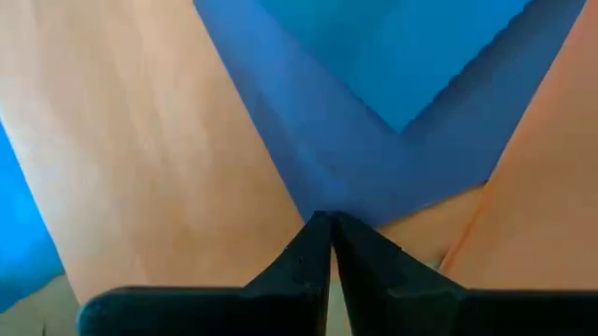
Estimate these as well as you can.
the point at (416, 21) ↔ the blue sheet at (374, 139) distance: 3.9cm
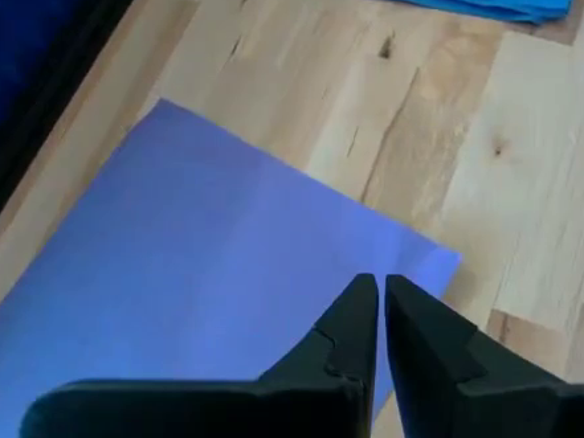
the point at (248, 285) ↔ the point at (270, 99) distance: 12.8cm
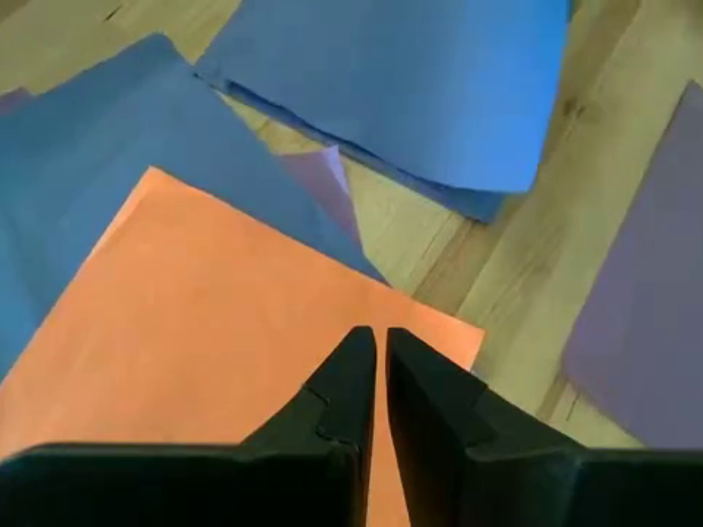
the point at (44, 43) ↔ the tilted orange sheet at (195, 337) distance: 21.9cm
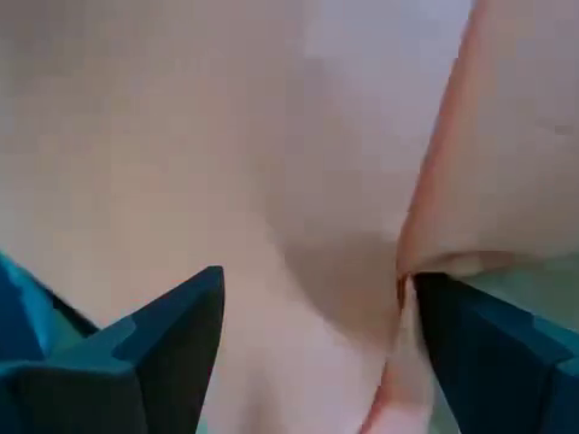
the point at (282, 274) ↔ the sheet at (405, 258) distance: 4.2cm
